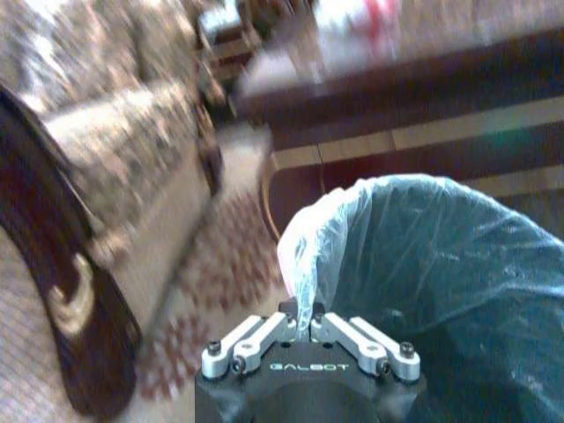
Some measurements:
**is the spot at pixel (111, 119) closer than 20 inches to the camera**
No

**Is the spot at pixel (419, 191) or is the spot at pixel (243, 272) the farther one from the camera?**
The spot at pixel (243, 272)

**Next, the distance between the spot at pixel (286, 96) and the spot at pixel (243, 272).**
23.9 inches

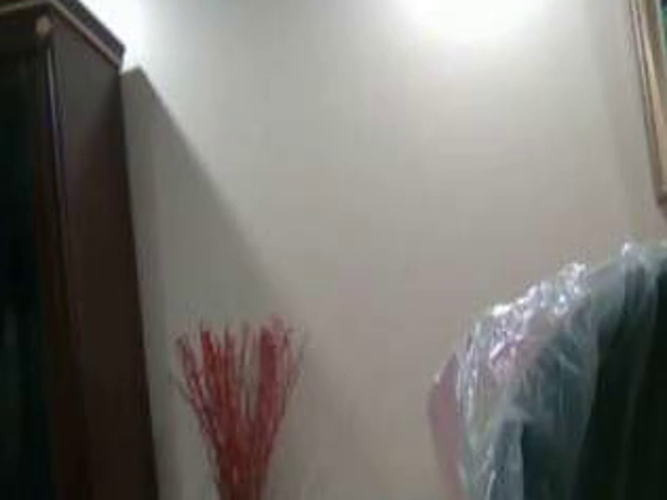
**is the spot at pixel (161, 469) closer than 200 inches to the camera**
Yes

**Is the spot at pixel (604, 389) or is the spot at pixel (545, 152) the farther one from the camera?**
The spot at pixel (545, 152)

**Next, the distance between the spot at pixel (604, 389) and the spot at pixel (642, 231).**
76.9 inches

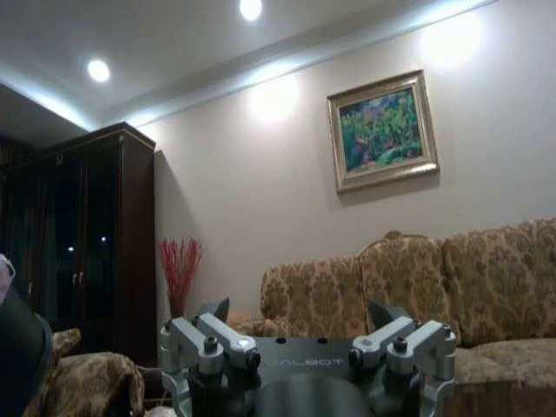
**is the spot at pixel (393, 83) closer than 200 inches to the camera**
Yes

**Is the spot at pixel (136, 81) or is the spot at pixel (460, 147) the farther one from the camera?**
The spot at pixel (136, 81)

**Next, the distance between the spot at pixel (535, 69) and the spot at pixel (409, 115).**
34.7 inches

